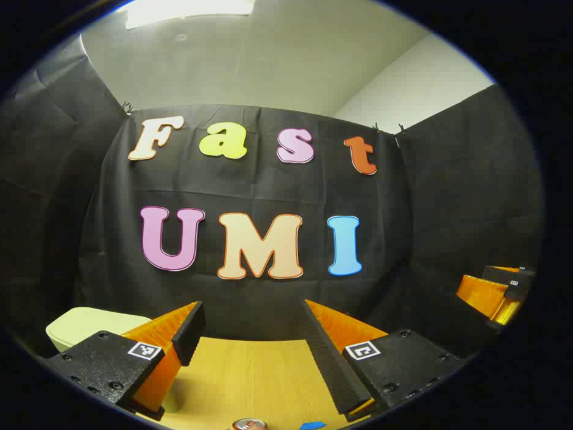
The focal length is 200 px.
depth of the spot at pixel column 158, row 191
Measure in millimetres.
Approximately 675 millimeters.
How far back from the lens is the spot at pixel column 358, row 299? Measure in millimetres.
Roughly 700 millimeters from the viewpoint.
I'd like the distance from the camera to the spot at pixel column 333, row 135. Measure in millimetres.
Close to 878 millimeters.
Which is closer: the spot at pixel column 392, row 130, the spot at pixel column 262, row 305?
The spot at pixel column 262, row 305, it seems.
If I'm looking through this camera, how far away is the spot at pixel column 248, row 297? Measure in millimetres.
673 millimeters from the camera.
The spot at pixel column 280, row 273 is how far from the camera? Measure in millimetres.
Its depth is about 709 millimeters.
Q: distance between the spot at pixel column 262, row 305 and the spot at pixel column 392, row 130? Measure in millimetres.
Somewhere around 1168 millimeters.
